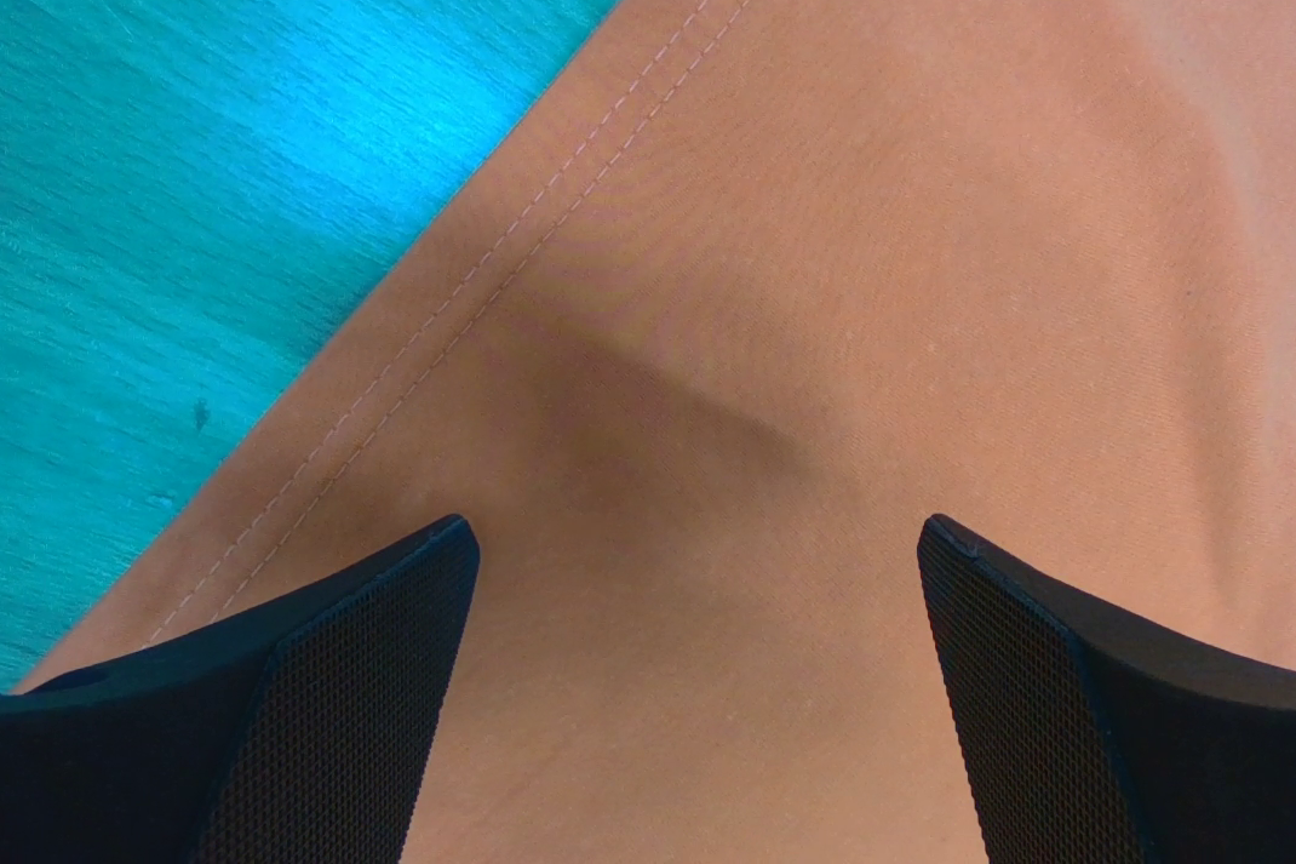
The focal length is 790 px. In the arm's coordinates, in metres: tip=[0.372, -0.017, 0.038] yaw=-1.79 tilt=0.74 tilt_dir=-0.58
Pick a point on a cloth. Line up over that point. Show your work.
Cloth: at (1020, 262)
Going straight down, the gripper lands at: (666, 505)
Error right in the image ≈ 0.086 m
Error up in the image ≈ 0.052 m
Image right, in the arm's axes = (cos(yaw), sin(yaw)) = (cos(-1.79), sin(-1.79)) = (-0.217, -0.976)
Image up, in the arm's axes = (-sin(yaw), cos(yaw)) = (0.976, -0.217)
Move = error right × image right + error up × image up = 0.086 × (-0.217, -0.976) + 0.052 × (0.976, -0.217) = (0.032, -0.095) m
Target = tip + move = (0.372, -0.017) + (0.032, -0.095) = (0.404, -0.112) m
Length of the move = √(0.032² + (-0.095)²) = 0.100 m
Already lined up (within 0.02 m)? 0.100 ≥ 0.02, so no
